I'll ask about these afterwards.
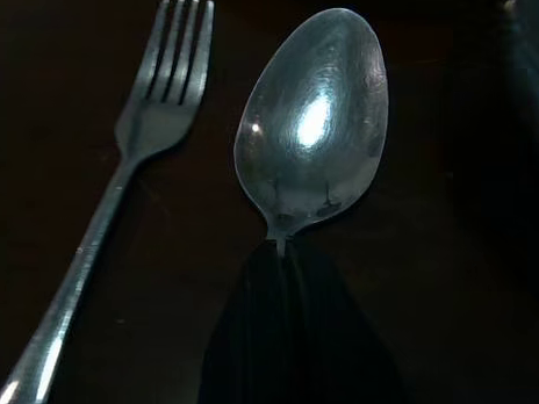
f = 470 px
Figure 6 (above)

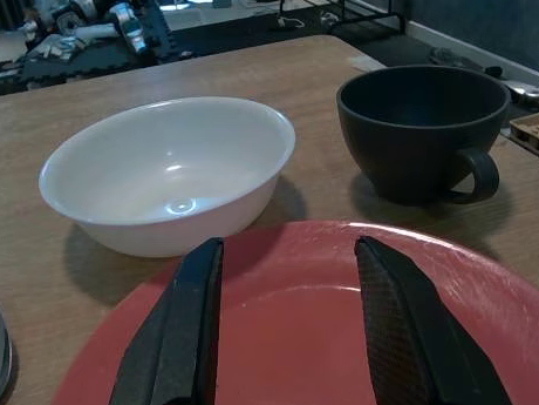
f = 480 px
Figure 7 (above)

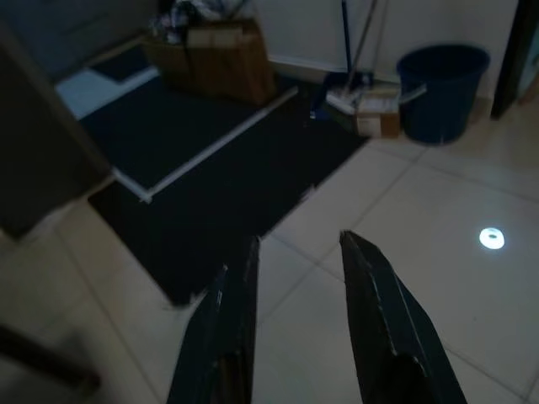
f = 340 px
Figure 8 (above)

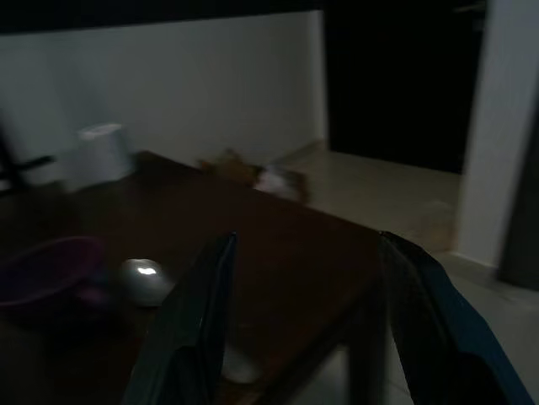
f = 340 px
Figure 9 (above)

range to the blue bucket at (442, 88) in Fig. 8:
39.9 in
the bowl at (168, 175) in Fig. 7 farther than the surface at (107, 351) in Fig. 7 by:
5.0 in
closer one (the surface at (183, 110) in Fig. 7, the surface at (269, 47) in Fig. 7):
the surface at (183, 110) in Fig. 7
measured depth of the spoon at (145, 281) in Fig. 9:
13.6 in
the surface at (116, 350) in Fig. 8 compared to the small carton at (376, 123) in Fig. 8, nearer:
the surface at (116, 350) in Fig. 8
